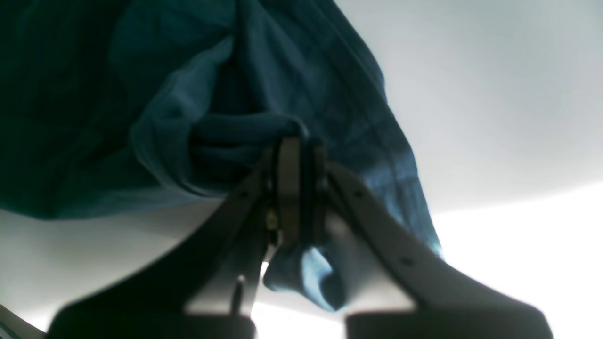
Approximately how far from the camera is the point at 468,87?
172mm

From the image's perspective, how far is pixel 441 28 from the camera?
0.584 feet

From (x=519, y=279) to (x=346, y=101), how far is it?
15.5cm

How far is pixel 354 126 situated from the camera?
5.53 inches

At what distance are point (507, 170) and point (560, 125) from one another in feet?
0.153

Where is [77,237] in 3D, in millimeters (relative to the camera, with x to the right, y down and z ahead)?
(-154, 46, 176)

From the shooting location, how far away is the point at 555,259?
0.159 meters

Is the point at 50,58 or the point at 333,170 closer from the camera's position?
the point at 333,170

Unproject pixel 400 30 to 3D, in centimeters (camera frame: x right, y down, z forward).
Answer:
(6.9, -9.8, 18.0)

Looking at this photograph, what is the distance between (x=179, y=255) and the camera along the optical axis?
59 mm

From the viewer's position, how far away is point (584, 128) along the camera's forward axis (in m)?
0.165

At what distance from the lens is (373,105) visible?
14.0 centimetres

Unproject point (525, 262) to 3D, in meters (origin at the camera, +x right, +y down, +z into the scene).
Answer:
(0.140, 0.058, 0.161)

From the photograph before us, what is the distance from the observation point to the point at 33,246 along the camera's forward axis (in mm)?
176

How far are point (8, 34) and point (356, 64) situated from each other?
0.214m

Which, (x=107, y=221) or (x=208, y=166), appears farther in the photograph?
(x=107, y=221)

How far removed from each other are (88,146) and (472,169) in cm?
23.6

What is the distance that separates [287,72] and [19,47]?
169 millimetres

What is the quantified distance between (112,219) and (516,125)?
27.7cm

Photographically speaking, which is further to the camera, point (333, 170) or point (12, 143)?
point (12, 143)

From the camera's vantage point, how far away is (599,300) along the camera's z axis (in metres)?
0.153
